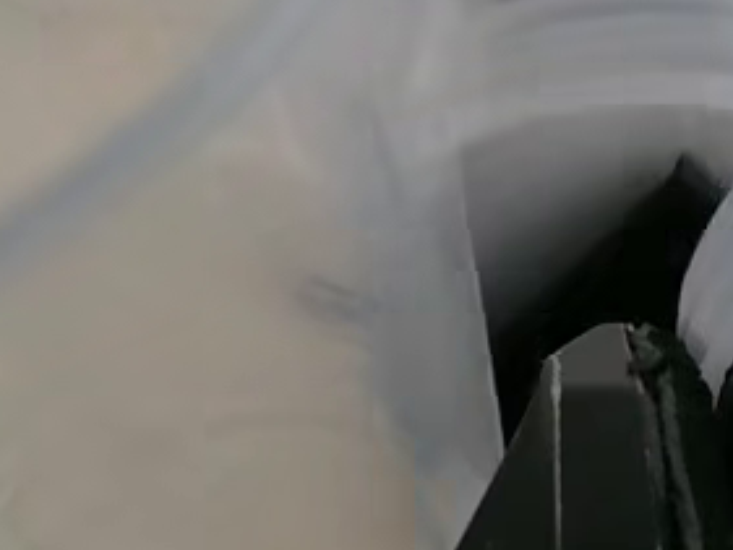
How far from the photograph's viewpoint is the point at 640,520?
0.194ft

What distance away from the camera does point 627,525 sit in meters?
0.059

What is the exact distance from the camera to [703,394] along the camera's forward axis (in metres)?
0.072

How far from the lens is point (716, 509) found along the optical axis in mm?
61

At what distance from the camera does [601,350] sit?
7.4 centimetres

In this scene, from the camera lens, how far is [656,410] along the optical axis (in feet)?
0.225
